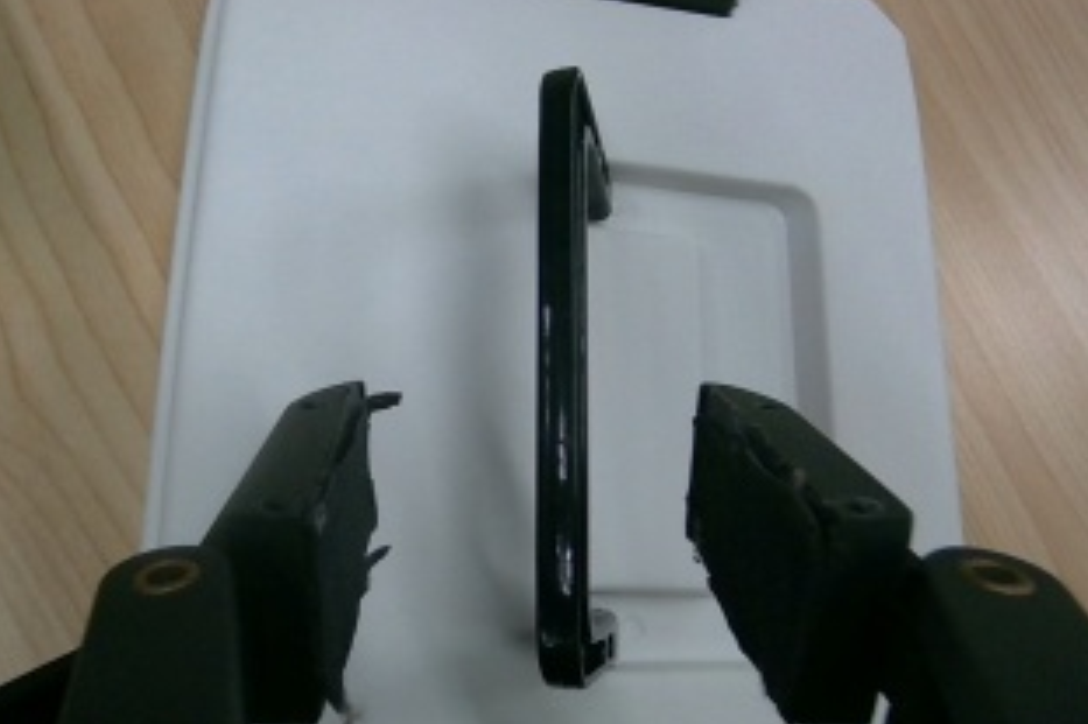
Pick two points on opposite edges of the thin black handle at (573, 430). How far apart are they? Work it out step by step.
Actual size ≈ 10.3 cm
Edge pixels: (571, 68), (576, 687)
Size in the image = sqrt((576 - 571)^2 + (687 - 68)^2) = 619 px
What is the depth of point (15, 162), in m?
0.175
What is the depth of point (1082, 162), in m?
0.237
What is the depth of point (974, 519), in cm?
20.5
